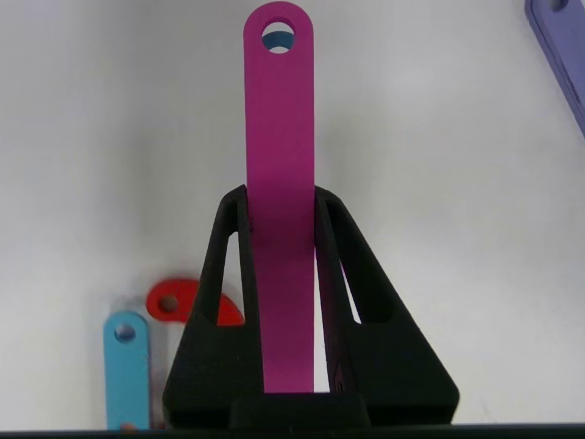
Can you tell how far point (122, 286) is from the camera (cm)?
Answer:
About 18.1 centimetres.
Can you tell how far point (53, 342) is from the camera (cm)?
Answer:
About 18.1 centimetres.
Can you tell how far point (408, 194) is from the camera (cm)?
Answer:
About 19.3 centimetres.
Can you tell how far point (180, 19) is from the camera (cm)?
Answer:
About 16.7 centimetres.
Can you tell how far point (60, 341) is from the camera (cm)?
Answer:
About 18.2 centimetres.
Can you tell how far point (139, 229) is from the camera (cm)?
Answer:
About 17.8 centimetres.
